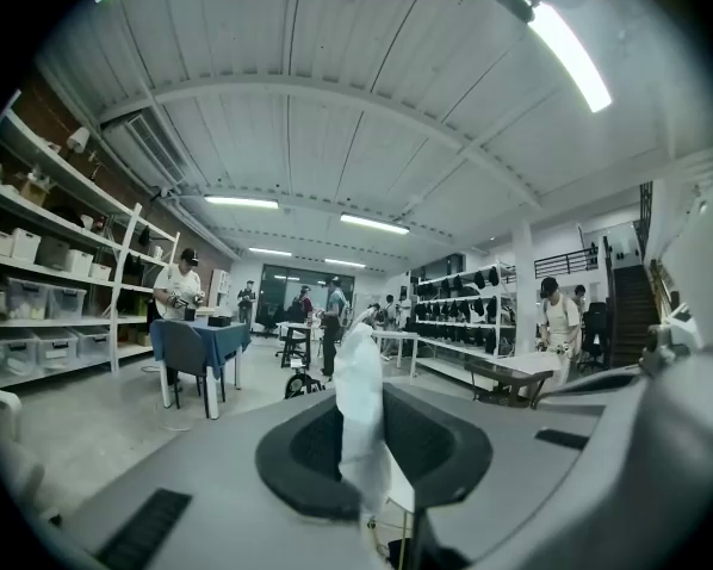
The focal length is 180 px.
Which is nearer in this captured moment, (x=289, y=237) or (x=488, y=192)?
(x=488, y=192)

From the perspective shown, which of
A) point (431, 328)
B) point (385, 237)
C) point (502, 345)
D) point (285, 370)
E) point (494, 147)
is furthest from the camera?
point (385, 237)

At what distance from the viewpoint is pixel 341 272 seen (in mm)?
5327

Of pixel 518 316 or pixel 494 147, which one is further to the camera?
pixel 518 316

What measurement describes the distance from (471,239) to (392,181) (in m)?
2.00

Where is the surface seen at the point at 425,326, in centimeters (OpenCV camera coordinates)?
(140.9, 84.7, 348.2)

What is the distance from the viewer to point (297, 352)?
11.027ft

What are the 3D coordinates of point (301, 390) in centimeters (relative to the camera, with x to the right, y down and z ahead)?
(-49.1, 91.5, 139.3)

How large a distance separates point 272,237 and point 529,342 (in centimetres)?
579.3

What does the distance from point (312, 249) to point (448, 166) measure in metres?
3.93

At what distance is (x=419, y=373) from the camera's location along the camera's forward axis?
3.06 meters

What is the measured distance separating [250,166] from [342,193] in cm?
142.6

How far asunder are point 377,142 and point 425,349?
14.095ft

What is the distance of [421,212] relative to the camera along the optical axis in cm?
292.3

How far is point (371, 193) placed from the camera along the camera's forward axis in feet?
8.60

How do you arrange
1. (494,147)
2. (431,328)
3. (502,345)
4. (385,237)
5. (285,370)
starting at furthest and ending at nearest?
(385,237) → (431,328) → (285,370) → (502,345) → (494,147)

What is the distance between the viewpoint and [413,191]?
243.0 centimetres

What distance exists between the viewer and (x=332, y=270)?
5.27 m

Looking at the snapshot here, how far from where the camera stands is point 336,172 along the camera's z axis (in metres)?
2.23

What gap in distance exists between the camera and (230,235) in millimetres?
4178

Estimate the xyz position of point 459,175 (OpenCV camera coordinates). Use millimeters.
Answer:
(1319, -1435, 1928)

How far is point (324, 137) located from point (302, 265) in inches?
149.64

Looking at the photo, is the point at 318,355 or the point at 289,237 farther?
the point at 289,237
